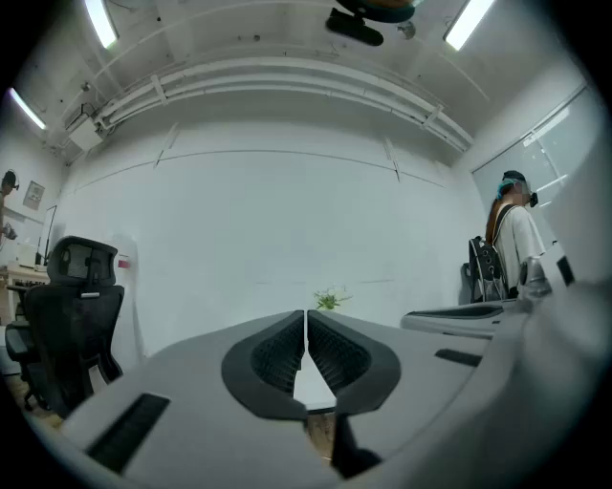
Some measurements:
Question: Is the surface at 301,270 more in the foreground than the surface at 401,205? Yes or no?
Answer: yes

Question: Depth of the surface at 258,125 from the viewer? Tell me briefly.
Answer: I'd say 1152 mm.

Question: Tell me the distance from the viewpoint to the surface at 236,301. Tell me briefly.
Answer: It's about 824 mm away.

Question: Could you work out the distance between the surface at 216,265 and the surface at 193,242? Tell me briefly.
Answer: Best guess: 249 mm.

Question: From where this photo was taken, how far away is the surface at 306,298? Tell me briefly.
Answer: About 895 mm.

